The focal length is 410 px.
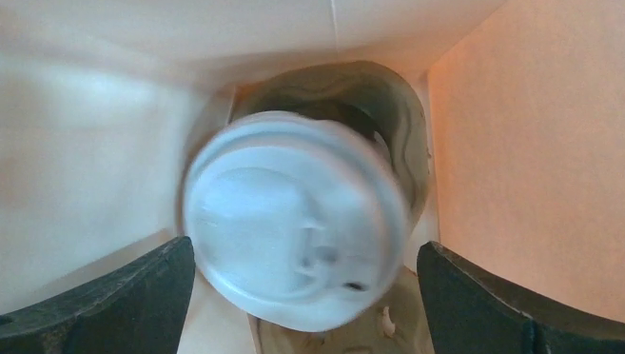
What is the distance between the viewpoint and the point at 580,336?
0.061 m

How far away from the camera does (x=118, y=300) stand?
91mm

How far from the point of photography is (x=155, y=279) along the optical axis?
11.2cm

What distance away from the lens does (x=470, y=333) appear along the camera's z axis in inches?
3.91

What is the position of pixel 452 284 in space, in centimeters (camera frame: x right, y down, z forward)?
(3.9, 3.0, 11.2)

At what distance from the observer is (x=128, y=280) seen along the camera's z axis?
0.100 m

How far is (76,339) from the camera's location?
0.074 metres

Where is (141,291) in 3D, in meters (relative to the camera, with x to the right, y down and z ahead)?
(-0.044, 0.029, 0.103)

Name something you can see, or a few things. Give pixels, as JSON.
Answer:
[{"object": "lidded cup", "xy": [296, 219]}]

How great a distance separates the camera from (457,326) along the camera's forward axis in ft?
0.354

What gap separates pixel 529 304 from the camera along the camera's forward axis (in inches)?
3.35
